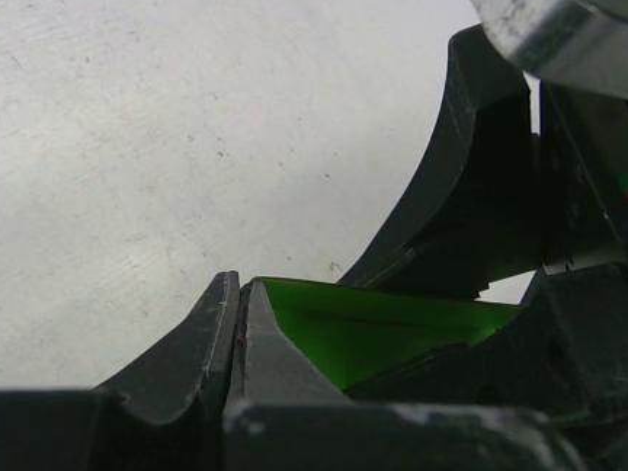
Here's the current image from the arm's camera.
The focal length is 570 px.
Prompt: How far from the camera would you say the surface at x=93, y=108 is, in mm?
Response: About 265 millimeters

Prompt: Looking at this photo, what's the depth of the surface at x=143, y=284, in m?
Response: About 0.238 meters

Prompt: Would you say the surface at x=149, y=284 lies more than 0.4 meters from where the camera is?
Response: No

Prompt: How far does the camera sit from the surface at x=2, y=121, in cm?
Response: About 23.3 centimeters

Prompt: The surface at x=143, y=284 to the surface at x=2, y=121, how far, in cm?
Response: About 9.3 centimeters

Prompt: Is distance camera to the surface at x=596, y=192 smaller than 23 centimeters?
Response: Yes

